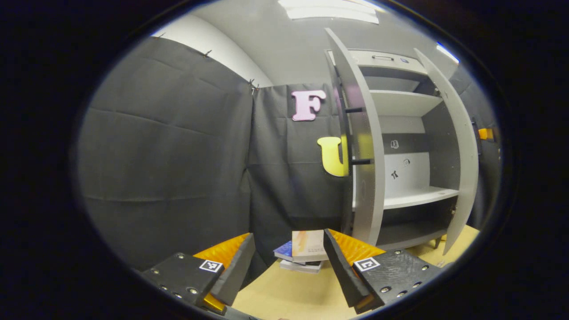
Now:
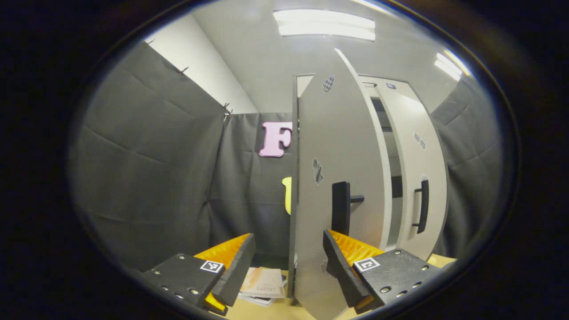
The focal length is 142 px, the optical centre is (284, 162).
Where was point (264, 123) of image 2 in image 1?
[293, 93]
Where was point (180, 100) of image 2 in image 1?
[209, 77]
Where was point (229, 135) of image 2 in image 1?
[260, 105]
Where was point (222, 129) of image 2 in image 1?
[252, 101]
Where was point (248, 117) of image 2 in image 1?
[276, 88]
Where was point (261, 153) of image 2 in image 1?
[294, 118]
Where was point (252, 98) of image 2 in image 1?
[270, 75]
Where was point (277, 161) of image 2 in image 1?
[310, 124]
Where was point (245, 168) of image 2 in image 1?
[281, 133]
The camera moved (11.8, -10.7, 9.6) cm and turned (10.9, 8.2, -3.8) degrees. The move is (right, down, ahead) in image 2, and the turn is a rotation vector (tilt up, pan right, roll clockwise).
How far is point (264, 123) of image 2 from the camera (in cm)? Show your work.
Same point in image 1: (293, 93)
Lens distortion: too large to triangulate
Estimated depth ≈ 118.0 cm
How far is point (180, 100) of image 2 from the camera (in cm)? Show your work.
Same point in image 1: (209, 77)
Lens distortion: too large to triangulate
Estimated depth ≈ 72.0 cm
